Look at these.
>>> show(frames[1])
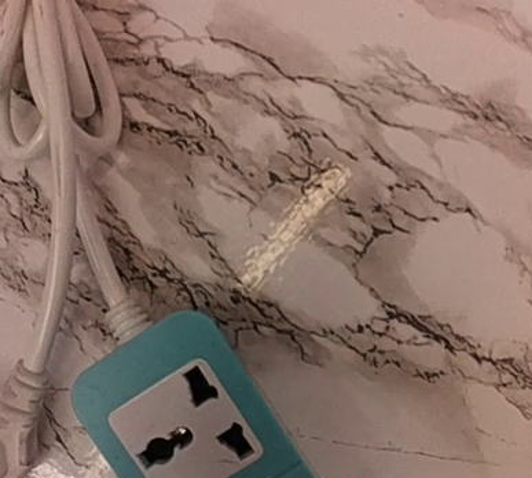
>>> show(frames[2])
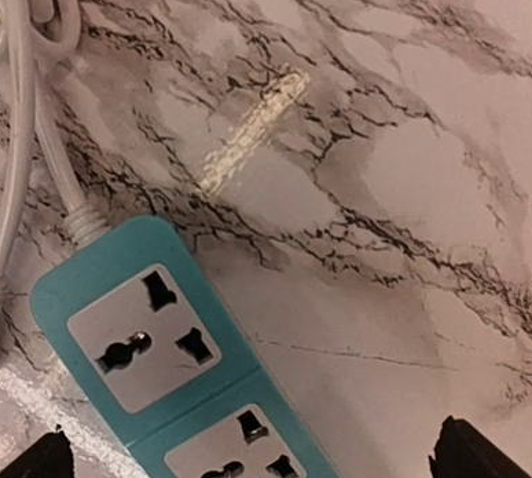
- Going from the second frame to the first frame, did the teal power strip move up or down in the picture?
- Down.
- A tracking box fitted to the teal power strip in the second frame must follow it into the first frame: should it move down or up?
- Down.
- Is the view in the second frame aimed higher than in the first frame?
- No.
